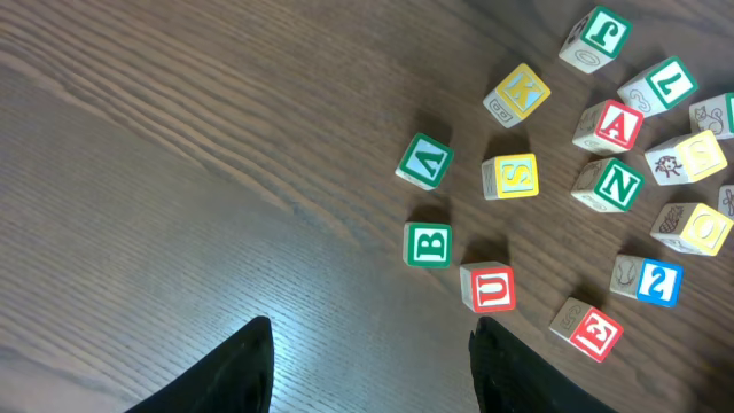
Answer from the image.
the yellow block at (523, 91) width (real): 1.2 inches
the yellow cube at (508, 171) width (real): 1.5 inches
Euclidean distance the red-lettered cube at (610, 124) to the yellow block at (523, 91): 2.7 inches
